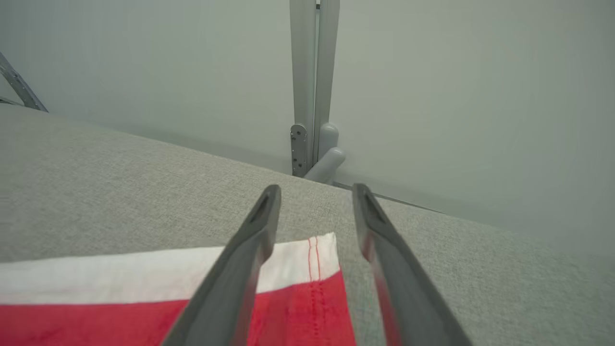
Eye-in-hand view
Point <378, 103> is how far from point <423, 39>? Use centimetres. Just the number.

11.4

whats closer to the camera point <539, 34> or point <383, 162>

point <539, 34>

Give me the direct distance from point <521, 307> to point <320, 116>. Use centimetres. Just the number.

38.9

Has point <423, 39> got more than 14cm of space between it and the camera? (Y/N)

Y.

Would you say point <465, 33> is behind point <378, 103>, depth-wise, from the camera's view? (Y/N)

N.

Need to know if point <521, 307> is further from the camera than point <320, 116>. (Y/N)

N.

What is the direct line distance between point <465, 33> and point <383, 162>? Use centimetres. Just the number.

25.1

